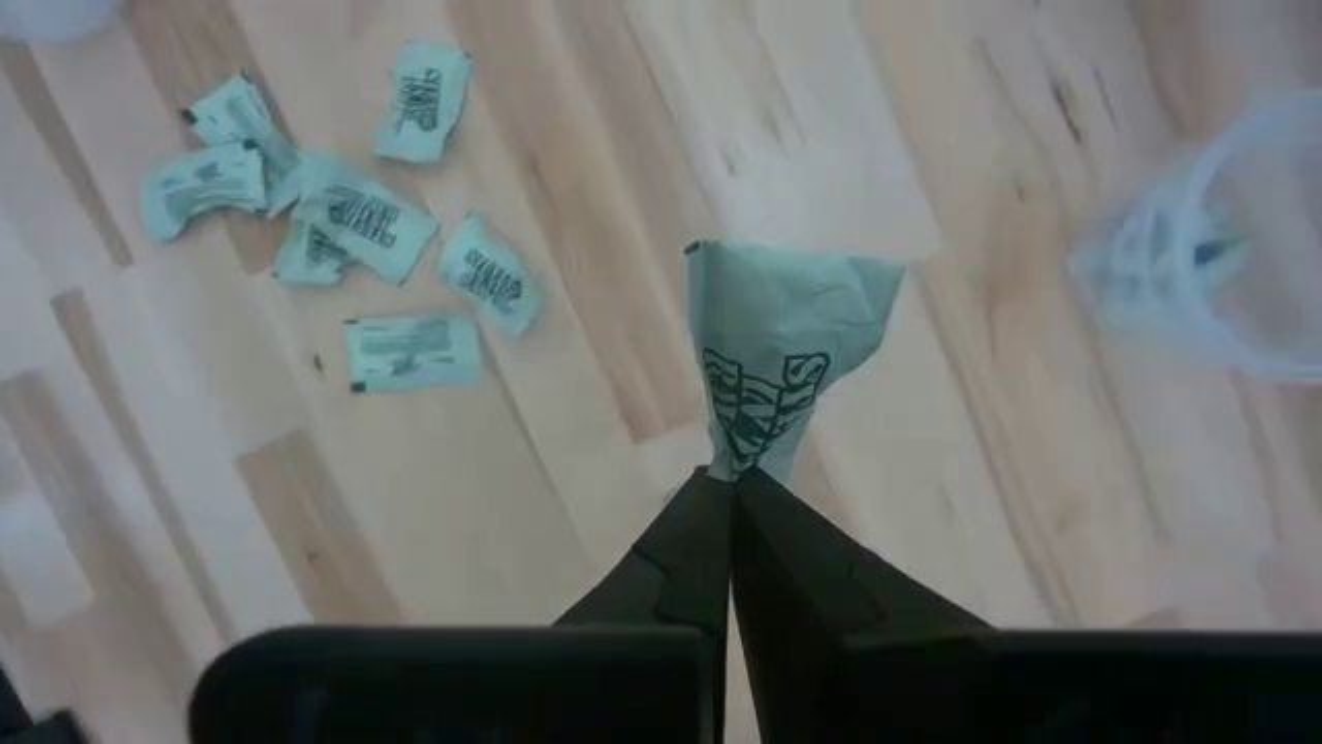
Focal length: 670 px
Prompt: How much length does the small mint-green packet @ (434,69) have? Report lengths in inches. Return JSON.
Response: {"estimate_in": 2.1}

Prompt: How wide does the small mint-green packet @ (434,69) measure? Report lengths in inches. Return JSON.
Response: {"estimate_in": 1.2}

Prompt: please estimate depth for the small mint-green packet @ (434,69)
Report lengths in inches. Return JSON.
Response: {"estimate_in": 11.8}

